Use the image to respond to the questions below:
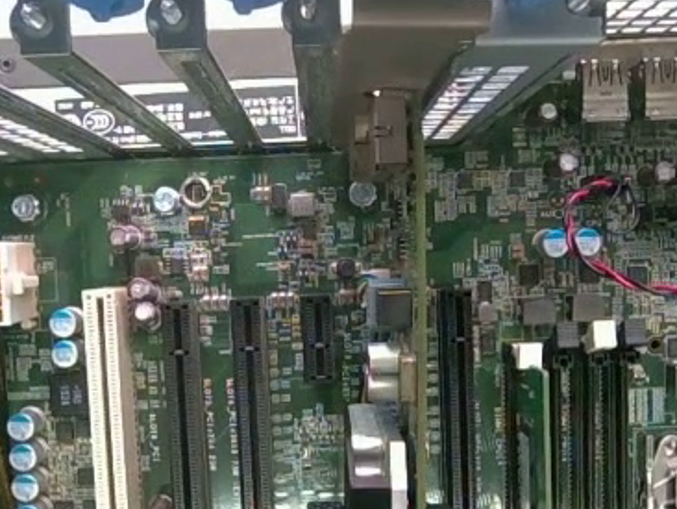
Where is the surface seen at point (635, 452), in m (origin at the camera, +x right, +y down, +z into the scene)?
(0.092, 0.061, 0.219)

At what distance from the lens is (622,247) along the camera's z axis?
8.68 inches

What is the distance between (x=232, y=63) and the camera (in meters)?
0.128

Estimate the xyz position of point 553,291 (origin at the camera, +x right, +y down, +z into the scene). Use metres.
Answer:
(0.066, 0.011, 0.220)

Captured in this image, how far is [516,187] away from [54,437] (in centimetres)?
15.8

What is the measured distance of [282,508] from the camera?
0.715ft

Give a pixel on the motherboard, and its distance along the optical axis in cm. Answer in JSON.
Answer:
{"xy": [648, 254], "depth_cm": 22.1}

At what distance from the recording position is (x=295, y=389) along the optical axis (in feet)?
0.718

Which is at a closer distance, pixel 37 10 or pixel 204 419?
pixel 37 10

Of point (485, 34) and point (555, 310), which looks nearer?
point (485, 34)

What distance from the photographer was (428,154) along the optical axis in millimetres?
220

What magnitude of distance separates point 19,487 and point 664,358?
19.8 centimetres

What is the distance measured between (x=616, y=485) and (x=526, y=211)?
0.089 metres

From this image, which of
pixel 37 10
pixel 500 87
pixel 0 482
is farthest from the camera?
pixel 0 482

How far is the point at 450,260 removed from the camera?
0.723ft

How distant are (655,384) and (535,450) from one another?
4.3cm

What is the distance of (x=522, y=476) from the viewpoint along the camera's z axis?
21.9 centimetres

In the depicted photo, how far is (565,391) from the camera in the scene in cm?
21.9
